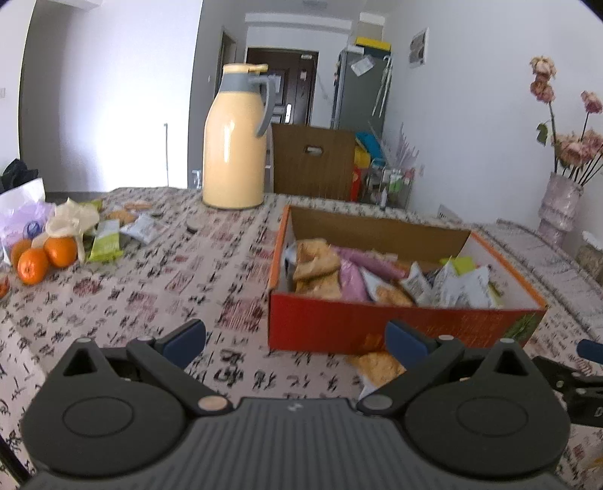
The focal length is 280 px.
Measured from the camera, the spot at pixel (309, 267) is 31.2 cm away.
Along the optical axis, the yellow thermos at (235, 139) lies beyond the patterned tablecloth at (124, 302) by 23.9 cm.
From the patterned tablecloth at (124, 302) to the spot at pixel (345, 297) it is 25.0 cm.
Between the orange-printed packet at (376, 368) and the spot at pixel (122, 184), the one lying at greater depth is the spot at pixel (122, 184).
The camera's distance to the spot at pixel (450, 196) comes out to 145.7 cm.
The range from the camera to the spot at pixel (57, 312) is 23.8 cm.
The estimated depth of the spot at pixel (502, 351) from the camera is 7.2 cm.
